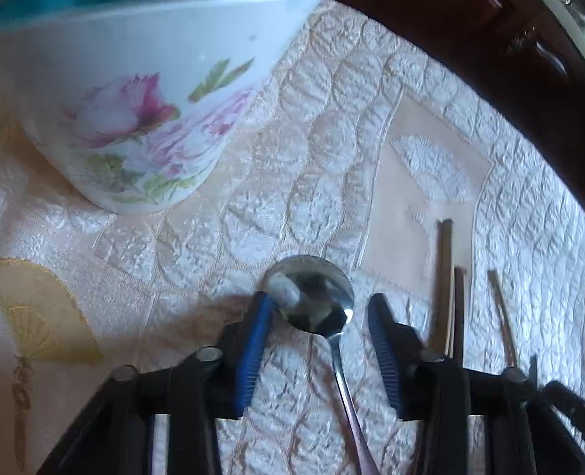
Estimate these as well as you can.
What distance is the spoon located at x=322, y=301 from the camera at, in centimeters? Looking through the camera, the spoon located at x=322, y=301 is about 11.9 cm away.
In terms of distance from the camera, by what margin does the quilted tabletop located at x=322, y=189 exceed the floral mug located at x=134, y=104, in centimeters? From the camera, the quilted tabletop located at x=322, y=189 is more distant than the floral mug located at x=134, y=104 by 10.8 cm.
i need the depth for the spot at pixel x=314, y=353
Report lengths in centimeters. The camera sees the spot at pixel x=314, y=353 at a depth of 12.8 cm.
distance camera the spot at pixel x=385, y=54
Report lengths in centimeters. The depth of the spot at pixel x=385, y=54 is 16.2 cm.
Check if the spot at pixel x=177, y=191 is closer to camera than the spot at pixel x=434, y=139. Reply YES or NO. YES.
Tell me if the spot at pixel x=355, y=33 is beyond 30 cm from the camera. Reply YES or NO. NO.
